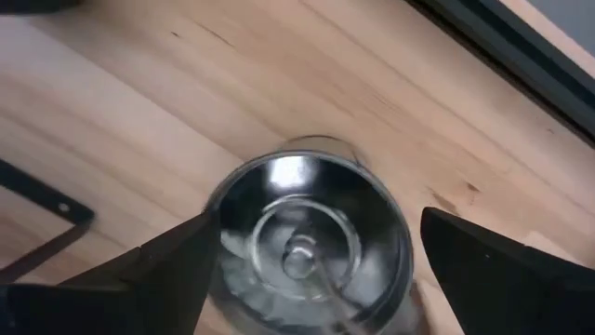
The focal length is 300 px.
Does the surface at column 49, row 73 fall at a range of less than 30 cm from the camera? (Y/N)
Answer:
Y.
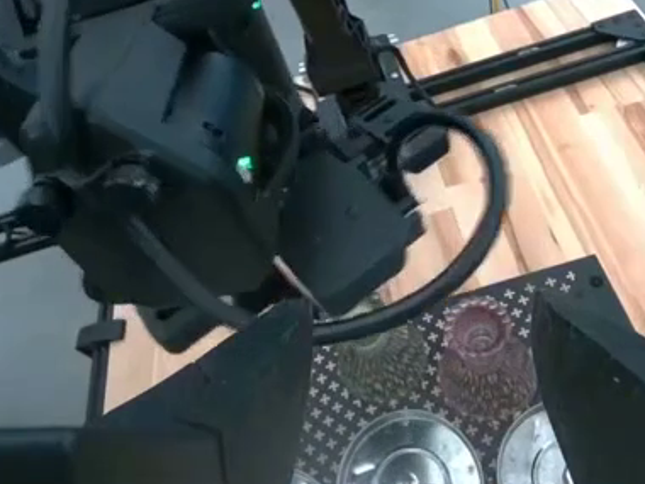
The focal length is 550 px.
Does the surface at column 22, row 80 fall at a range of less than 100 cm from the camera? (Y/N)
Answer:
Y.
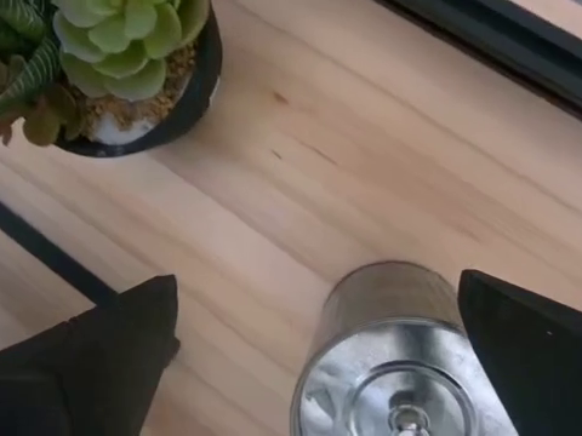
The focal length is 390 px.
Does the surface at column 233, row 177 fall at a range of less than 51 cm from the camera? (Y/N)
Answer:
Y.
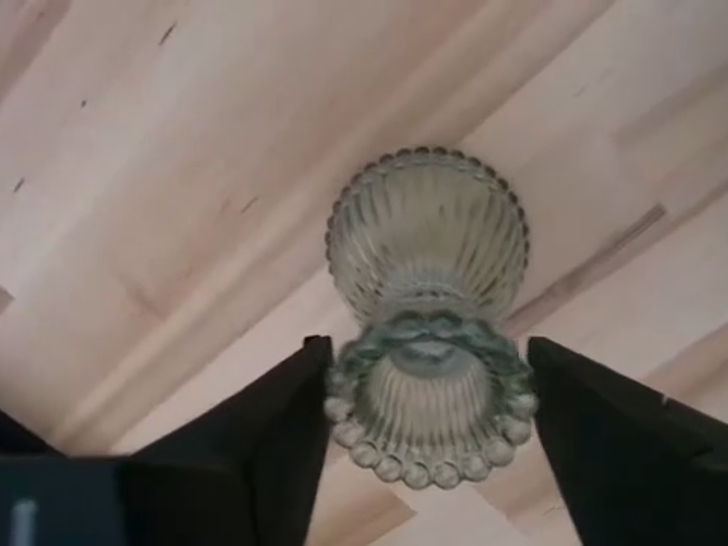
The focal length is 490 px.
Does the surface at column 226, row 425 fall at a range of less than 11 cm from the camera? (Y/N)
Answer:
Y.
